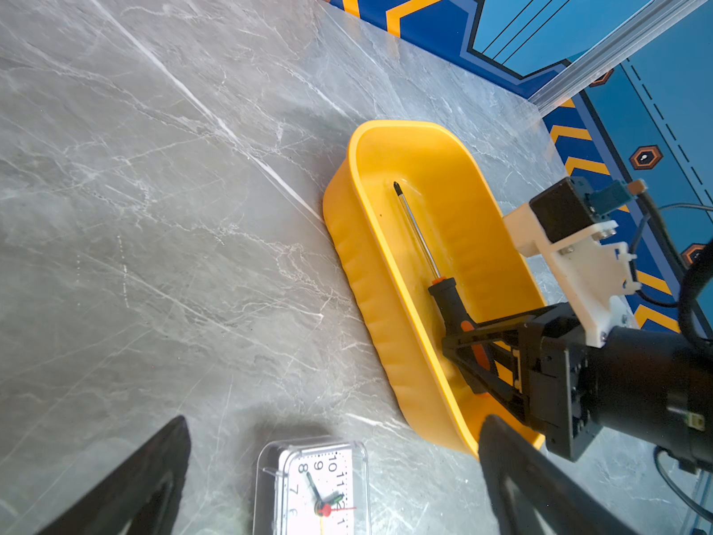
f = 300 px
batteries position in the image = Not in this picture.
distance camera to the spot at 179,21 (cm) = 23.3
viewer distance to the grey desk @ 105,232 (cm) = 16.2
